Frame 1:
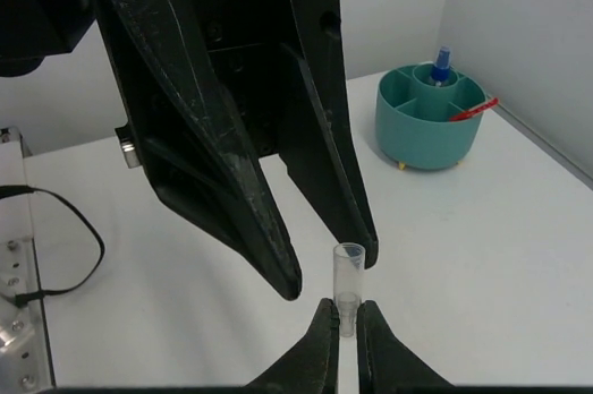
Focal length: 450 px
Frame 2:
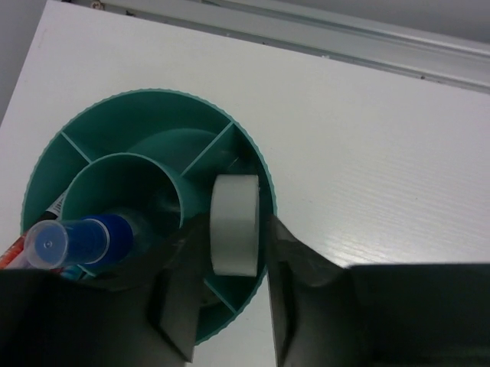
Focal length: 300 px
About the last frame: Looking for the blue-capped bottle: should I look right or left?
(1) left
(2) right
1

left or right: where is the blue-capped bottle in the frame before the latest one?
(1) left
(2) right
2

